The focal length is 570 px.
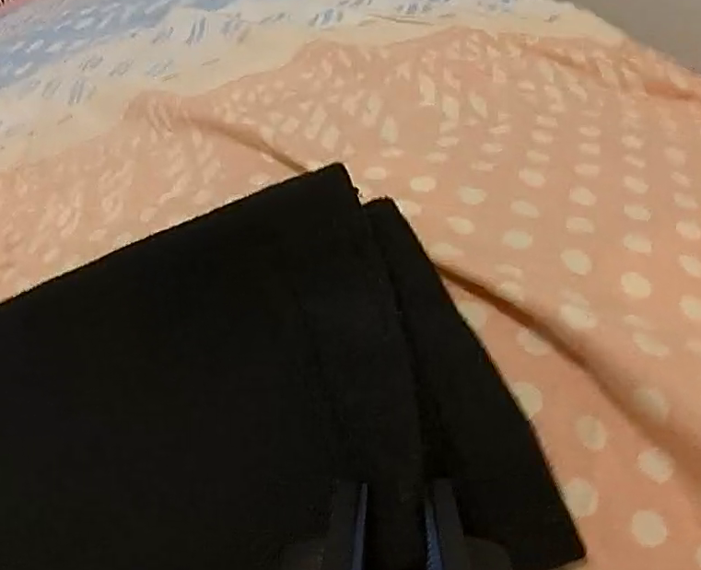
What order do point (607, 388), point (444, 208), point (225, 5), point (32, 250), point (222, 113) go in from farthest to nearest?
1. point (225, 5)
2. point (222, 113)
3. point (32, 250)
4. point (444, 208)
5. point (607, 388)

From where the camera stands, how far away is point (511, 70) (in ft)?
0.97

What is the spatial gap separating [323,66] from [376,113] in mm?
84

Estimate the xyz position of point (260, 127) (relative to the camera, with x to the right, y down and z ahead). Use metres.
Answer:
(-0.045, -0.079, 0.273)

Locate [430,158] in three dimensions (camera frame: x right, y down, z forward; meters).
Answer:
(0.032, -0.052, 0.226)

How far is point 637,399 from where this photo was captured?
0.13 m

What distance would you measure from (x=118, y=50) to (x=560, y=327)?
0.49 m

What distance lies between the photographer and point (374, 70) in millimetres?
313

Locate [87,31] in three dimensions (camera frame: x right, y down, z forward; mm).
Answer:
(-311, -305, 572)

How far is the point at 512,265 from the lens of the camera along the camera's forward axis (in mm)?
167

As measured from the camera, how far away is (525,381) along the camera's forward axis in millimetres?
141

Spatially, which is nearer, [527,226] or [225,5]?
[527,226]

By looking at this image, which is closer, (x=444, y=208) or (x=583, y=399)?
(x=583, y=399)

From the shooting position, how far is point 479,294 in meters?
0.16

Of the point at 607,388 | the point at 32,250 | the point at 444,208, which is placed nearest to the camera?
the point at 607,388

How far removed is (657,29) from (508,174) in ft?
3.70

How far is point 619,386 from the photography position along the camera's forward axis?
0.13 metres

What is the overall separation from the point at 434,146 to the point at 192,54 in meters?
0.26

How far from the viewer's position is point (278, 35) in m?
0.39

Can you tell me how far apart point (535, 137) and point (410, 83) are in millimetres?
87

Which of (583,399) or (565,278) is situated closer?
(583,399)

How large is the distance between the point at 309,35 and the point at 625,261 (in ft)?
0.98

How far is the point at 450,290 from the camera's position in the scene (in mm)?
164
